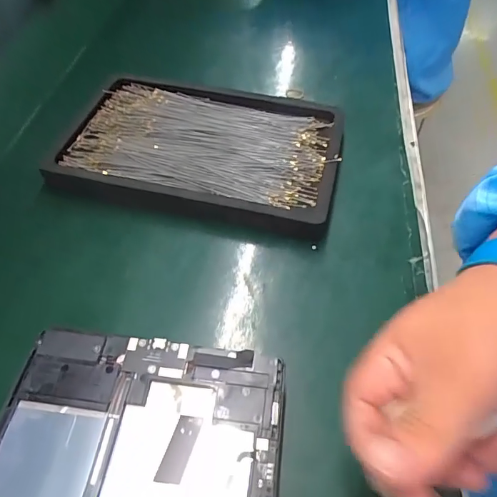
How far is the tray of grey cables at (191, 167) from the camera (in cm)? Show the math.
Endpoints: (44, 161), (329, 216)
Physical span ≈ 26.2 cm
Apparent span = √((329 - 44)² + (216 - 161)²) = 290 px
Focal length ≈ 420 px
Depth = focal length × physical span / apparent span = 420 × 26.2 / 290 = 37.9 cm
